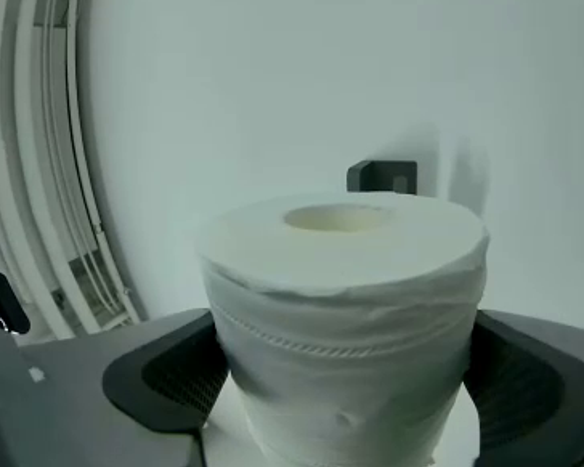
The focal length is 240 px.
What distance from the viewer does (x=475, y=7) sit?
182mm

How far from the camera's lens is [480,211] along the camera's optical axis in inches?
12.87

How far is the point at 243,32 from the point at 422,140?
0.395m

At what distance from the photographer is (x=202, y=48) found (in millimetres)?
437

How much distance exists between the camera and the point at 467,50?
222 mm

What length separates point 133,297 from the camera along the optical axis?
4.706 feet

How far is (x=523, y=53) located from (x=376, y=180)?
308 mm

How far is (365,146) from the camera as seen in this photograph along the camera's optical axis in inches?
14.57

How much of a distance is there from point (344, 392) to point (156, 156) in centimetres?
79.1

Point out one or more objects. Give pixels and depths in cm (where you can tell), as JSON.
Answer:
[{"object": "fat white roll", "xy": [344, 328]}, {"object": "holder", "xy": [382, 175], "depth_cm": 37.2}]

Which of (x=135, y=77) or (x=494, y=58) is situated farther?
(x=135, y=77)

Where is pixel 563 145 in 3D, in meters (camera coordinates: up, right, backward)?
(0.114, 0.400, -0.205)

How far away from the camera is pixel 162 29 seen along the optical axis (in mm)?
478

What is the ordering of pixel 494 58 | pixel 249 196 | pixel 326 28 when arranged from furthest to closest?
pixel 249 196
pixel 326 28
pixel 494 58

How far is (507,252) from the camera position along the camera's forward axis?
12.95 inches

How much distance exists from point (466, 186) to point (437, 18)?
0.270 metres

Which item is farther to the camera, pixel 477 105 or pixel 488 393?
pixel 477 105

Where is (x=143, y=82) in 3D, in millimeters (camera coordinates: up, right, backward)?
(414, -458, -594)
